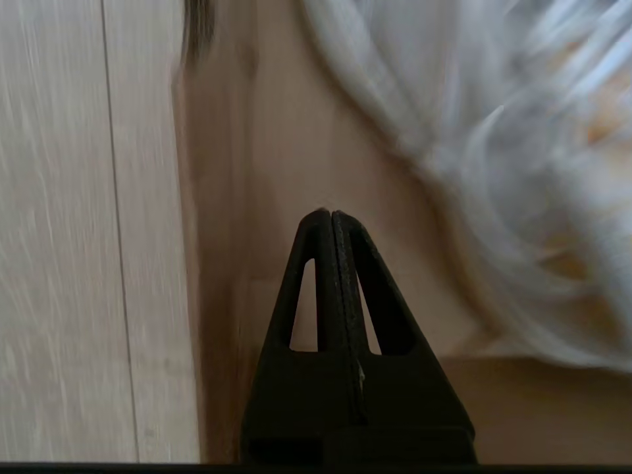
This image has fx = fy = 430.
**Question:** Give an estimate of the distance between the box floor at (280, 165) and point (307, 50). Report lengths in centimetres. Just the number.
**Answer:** 6.0

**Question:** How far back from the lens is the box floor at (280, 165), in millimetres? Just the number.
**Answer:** 232

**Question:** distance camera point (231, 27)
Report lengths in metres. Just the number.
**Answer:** 0.221

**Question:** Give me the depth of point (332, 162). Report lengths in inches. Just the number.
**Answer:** 9.0

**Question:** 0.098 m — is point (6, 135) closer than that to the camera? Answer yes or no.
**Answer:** no

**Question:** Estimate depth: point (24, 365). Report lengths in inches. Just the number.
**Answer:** 9.9

